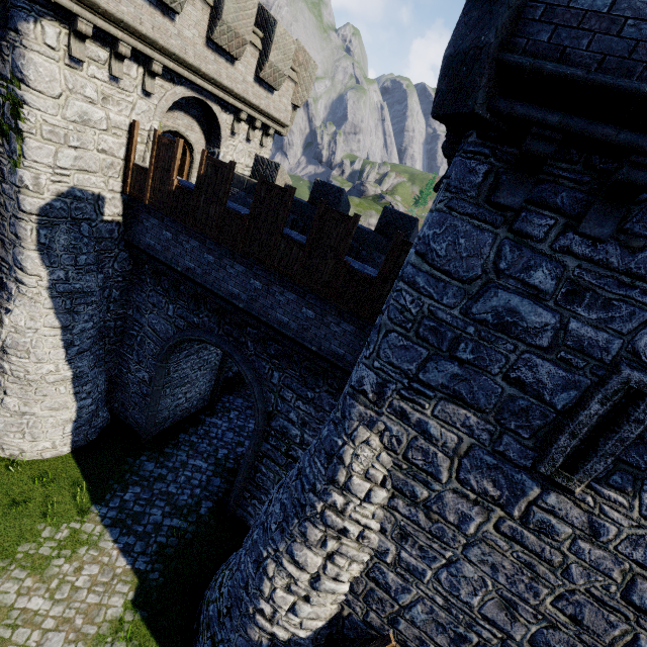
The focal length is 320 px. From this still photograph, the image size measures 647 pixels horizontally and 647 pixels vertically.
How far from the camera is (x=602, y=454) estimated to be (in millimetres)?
4227

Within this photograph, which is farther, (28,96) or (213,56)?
(213,56)

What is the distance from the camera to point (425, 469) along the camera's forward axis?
17.9 ft

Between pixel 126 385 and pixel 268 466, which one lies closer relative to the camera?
pixel 268 466

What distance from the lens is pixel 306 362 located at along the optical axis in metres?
9.94

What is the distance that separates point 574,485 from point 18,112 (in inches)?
548

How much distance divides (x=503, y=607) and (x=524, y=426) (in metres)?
3.31

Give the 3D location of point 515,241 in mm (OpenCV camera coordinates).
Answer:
(2512, -1080, 4242)

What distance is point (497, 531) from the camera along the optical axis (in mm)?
5148

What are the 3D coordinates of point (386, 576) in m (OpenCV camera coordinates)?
(1.22, 4.90, 6.27)

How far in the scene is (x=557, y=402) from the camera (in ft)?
14.5

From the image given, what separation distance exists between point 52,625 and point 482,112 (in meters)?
14.6

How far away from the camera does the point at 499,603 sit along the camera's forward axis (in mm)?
5387

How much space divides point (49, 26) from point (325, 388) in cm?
1127

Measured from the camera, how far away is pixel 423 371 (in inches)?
202

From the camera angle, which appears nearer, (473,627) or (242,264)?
(473,627)

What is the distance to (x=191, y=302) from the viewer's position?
11.3 meters

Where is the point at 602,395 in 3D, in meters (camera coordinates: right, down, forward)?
(3.52, 0.91, 4.09)

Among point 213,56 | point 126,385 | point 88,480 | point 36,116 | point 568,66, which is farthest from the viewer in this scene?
point 126,385

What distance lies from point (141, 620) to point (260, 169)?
51.5 feet

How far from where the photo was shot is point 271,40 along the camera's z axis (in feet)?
39.0

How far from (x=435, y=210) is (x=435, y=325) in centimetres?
167

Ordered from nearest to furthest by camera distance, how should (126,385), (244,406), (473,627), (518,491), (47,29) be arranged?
(518,491) < (473,627) < (47,29) < (126,385) < (244,406)
